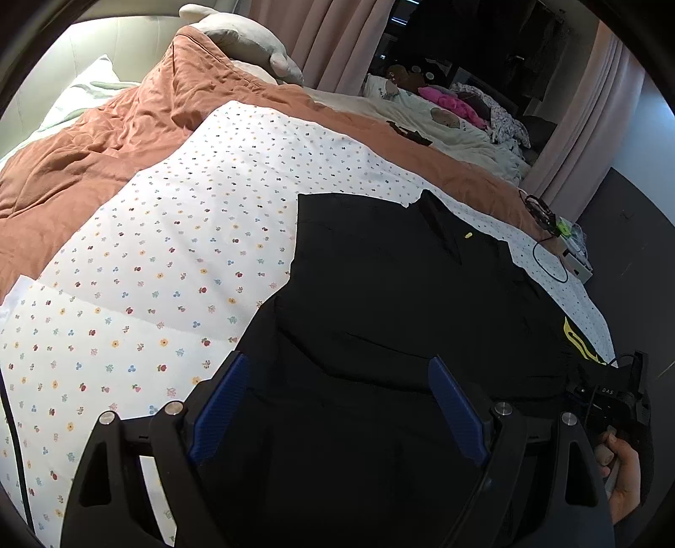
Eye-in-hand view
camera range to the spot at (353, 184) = 45.1 cm
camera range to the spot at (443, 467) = 15.4 cm
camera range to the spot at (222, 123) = 40.4 cm
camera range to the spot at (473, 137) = 89.5 cm
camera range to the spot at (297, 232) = 29.7 cm
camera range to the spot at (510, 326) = 29.5 cm
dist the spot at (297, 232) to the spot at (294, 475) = 24.8 cm
